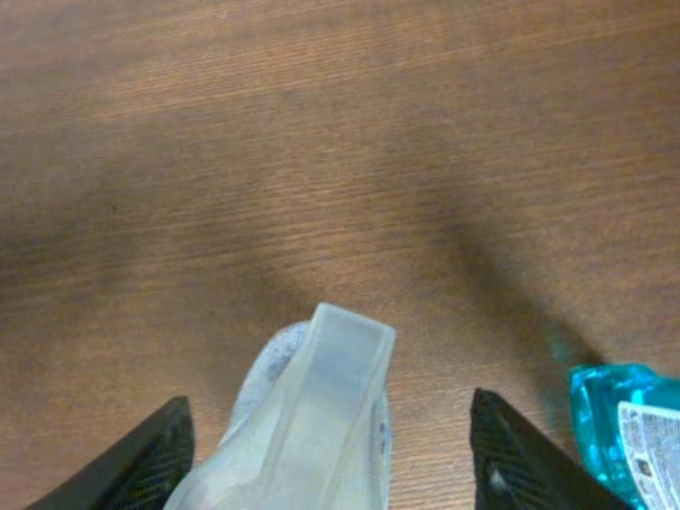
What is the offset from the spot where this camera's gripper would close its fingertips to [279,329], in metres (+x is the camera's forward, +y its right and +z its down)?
(0.140, -0.025, 0.003)

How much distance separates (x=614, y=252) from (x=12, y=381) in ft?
1.048

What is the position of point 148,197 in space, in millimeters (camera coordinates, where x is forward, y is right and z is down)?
(251, -107, -32)

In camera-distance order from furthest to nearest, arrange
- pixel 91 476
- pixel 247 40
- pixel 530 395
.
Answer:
1. pixel 247 40
2. pixel 530 395
3. pixel 91 476

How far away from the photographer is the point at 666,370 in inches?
9.04

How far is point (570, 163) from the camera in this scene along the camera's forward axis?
25.3cm

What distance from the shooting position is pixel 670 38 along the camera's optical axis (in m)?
0.269

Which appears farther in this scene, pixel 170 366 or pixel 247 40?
pixel 247 40

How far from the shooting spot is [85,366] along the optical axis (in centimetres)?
23.1

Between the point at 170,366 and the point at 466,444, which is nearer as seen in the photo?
the point at 466,444

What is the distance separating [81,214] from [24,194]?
0.038 meters

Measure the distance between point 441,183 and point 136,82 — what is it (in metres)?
0.188

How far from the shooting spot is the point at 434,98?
0.263 m

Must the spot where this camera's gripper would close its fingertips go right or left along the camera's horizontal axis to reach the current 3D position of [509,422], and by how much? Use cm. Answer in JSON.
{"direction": "right", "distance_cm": 3.3}

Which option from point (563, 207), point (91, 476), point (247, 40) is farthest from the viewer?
point (247, 40)

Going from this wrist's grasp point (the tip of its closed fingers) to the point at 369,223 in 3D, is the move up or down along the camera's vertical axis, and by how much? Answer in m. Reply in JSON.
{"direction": "up", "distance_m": 0.052}

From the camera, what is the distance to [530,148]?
256 mm

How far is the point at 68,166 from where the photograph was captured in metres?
0.256

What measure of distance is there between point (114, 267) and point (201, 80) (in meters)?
0.120

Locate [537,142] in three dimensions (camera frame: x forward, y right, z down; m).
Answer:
(0.256, 0.108, -0.062)

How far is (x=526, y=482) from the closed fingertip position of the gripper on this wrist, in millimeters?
44

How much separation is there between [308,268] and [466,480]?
0.557 feet

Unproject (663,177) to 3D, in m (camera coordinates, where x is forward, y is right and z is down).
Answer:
(0.251, 0.171, -0.041)

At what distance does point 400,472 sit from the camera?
220mm

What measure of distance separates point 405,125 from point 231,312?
0.140 metres

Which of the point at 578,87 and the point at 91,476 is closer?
the point at 91,476

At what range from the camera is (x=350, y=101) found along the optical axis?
0.863 feet
